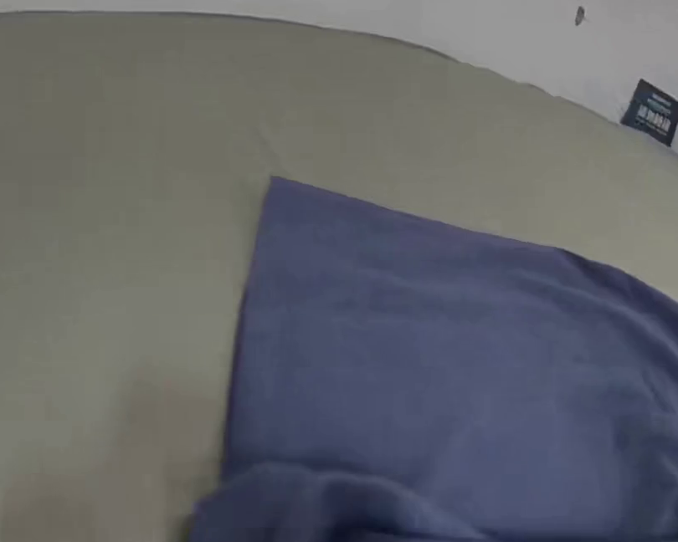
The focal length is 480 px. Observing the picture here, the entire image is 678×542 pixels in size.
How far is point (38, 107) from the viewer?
35.0 centimetres

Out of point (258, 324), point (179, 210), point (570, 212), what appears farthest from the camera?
point (570, 212)

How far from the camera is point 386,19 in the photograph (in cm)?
85.5

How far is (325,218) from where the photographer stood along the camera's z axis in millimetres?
292

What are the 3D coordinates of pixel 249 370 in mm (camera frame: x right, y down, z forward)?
(-38, 43, 200)

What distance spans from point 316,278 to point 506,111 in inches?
20.44

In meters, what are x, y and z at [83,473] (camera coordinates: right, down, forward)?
(-0.093, 0.073, 0.145)

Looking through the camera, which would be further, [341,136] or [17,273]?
[341,136]

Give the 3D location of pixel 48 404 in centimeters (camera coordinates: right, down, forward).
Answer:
(-11.7, 5.1, 16.1)

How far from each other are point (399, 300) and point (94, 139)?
25.1 centimetres

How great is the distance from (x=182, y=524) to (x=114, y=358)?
0.080 m

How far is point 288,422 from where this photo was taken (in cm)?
18.5

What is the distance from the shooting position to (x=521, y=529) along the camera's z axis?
6.89 inches

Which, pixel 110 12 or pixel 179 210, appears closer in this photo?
pixel 179 210

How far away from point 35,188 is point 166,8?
69.3 cm

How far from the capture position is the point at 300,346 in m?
0.216

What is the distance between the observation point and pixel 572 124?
743 millimetres

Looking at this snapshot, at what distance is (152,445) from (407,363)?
0.404 ft

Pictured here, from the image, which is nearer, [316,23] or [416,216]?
[416,216]

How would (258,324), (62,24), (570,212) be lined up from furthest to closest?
(62,24) > (570,212) > (258,324)

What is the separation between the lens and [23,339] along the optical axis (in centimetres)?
18.0

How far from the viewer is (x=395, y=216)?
12.24 inches

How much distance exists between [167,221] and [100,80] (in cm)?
25.9
